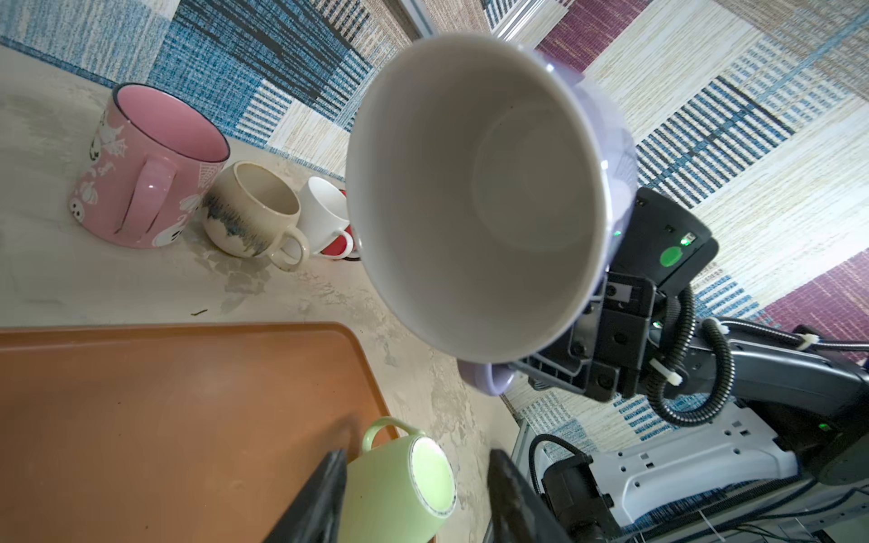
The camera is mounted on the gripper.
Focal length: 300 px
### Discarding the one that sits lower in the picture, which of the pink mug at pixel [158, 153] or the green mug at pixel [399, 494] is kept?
the pink mug

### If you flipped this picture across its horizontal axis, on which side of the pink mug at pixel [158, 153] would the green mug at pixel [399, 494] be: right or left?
right

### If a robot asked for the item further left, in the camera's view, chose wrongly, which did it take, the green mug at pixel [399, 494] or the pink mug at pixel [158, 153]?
the green mug

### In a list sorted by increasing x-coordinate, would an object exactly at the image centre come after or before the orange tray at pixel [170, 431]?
after

